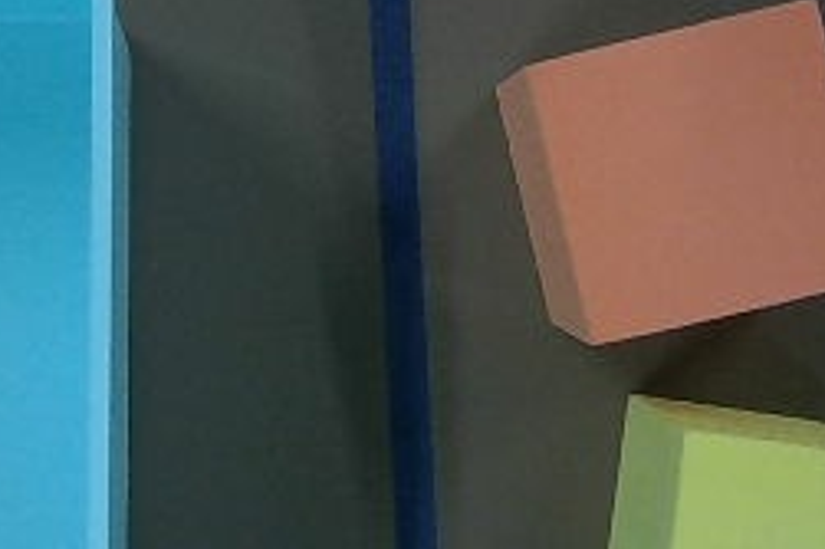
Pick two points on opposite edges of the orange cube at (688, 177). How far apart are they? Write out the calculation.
Actual span ≈ 6.2 cm
Opposite edges: (653, 33), (722, 317)
Span in pixels = sqrt((722 - 653)^2 + (317 - 33)^2) = 292 px
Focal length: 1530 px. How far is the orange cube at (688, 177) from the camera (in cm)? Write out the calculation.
Depth = focal length * actual span / span in pixels = 1530 * 6.2 / 292 = 32.5 cm
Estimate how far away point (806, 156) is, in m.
0.322
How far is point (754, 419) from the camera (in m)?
0.359
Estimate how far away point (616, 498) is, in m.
0.376
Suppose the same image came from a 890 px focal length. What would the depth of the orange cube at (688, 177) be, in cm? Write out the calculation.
Depth = focal length * actual span / span in pixels = 890 * 6.2 / 292 = 18.9 cm
